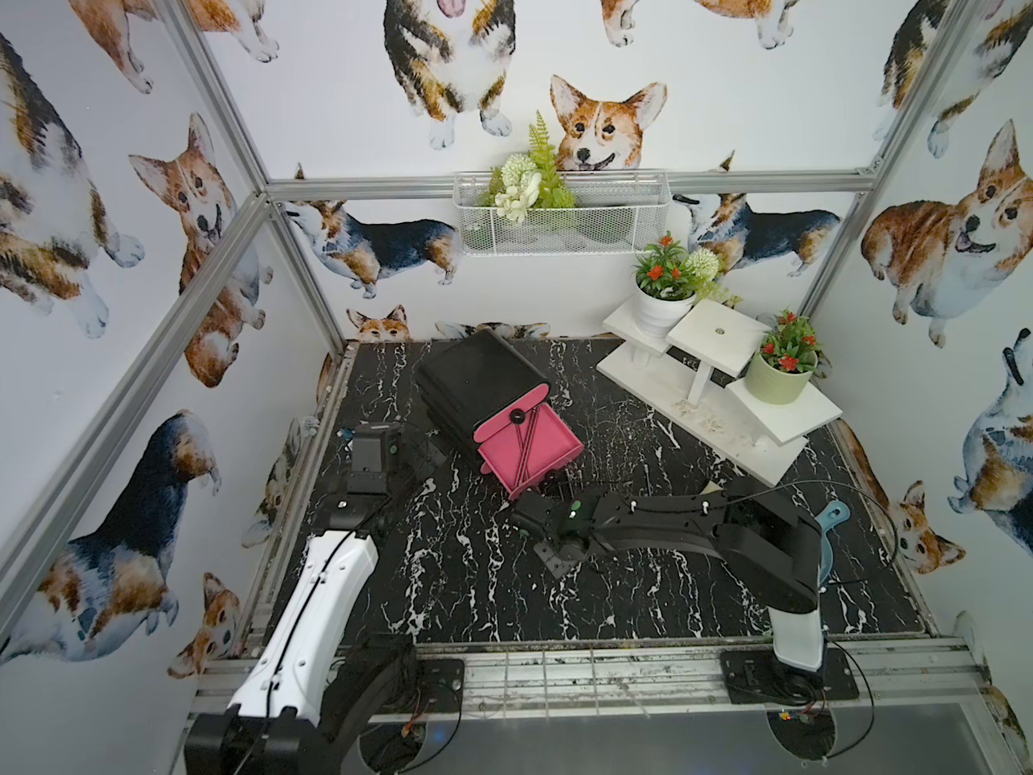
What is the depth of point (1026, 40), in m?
0.68
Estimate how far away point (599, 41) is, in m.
0.78
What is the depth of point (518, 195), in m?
0.81
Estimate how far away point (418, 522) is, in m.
0.93
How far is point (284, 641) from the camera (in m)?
0.44
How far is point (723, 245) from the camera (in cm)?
108.1
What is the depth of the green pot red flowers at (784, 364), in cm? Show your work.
Edge pixels: (759, 343), (809, 384)
Real size ≈ 10.8 cm
Apparent size = sqrt((809 - 759)^2 + (384 - 343)^2) = 65 px
Focal length ≈ 480 px
Distance = focal length * real size / apparent size = 480 * 10.8 / 65 = 79.8 cm
